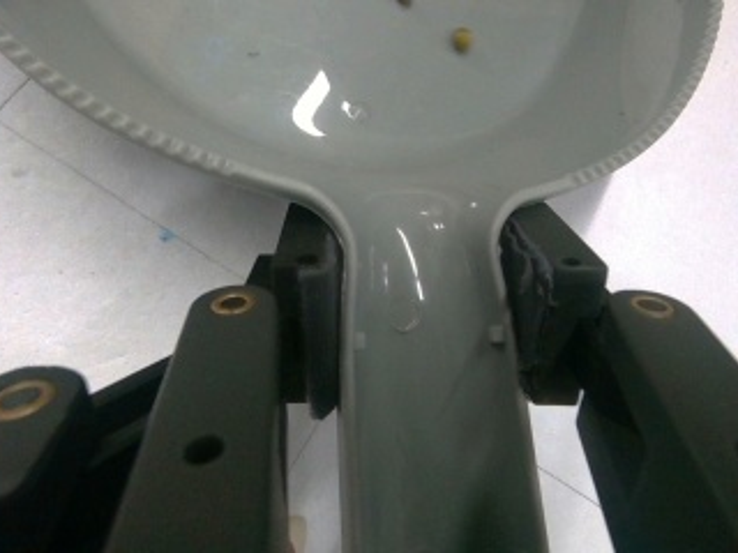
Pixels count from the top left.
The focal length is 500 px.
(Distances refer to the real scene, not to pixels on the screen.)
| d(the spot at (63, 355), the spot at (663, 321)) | 10.9 centimeters |
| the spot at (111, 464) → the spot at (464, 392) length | 5.0 centimeters |
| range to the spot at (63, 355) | 10.1 centimeters |
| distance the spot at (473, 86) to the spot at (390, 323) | 7.3 centimeters |
